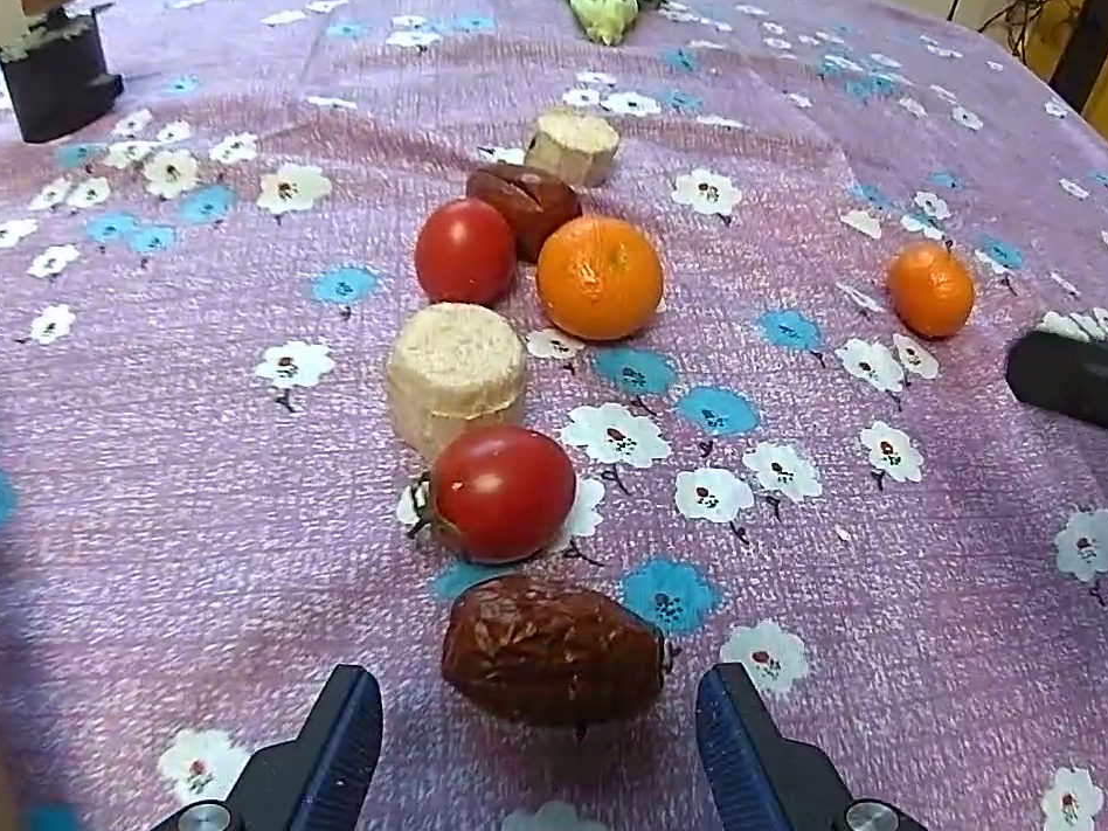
If the image is revealed gradually from the bottom up, which of the pale cake at pixel (455, 378) or the wrinkled red date at pixel (553, 650) appears first? The wrinkled red date.
If the picture loses rows of pixels from its bottom, does the tomato at pixel (503, 494) outlast the wrinkled red date at pixel (553, 650)? Yes.
